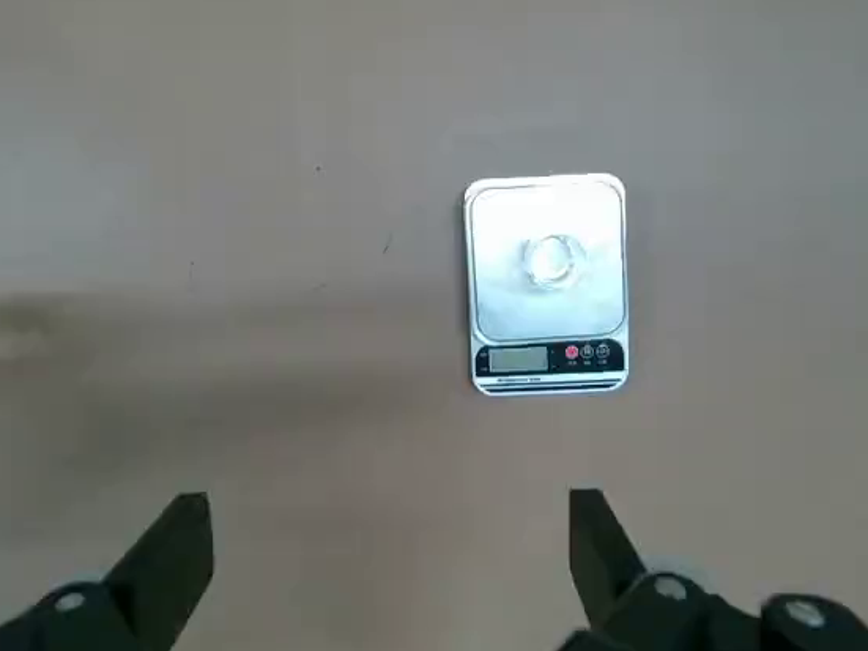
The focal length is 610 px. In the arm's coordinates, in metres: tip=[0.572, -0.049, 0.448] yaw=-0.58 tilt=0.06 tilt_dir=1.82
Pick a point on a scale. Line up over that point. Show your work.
Scale: pixel (544, 237)
Going straight down, the gripper lands at: (441, 302)
Gap right in the image ≈ 0.093 m
Gap up in the image ≈ 0.062 m
Image right, in the arm's axes = (cos(yaw), sin(yaw)) = (cos(-0.58), sin(-0.58)) = (0.836, -0.548)
Image up, in the arm's axes = (-sin(yaw), cos(yaw)) = (0.548, 0.836)
Move = gap right · image right + gap up · image up = 0.093 · (0.836, -0.548) + 0.062 · (0.548, 0.836) = (0.112, 0.001) m
New position = tip + move = (0.572, -0.049) + (0.112, 0.001) = (0.684, -0.048) m
Distance to move = √(0.112² + 0.001²) = 0.112 m
Lined up before moving (within 0.02 m)? 0.112 ≥ 0.02, so no
